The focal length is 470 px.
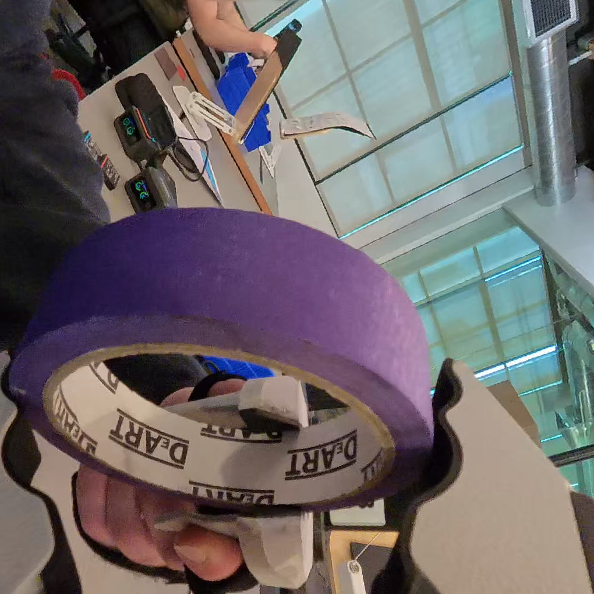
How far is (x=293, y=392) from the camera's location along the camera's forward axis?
0.150 m

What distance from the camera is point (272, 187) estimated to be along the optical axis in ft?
8.000

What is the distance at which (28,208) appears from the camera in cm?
26.7

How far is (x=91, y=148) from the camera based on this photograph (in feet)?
2.427

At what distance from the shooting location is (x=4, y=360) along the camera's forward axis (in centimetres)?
10.9

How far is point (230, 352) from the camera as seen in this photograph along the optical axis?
7.3cm

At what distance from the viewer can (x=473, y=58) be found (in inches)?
205.05

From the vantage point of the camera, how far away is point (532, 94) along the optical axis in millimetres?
4724
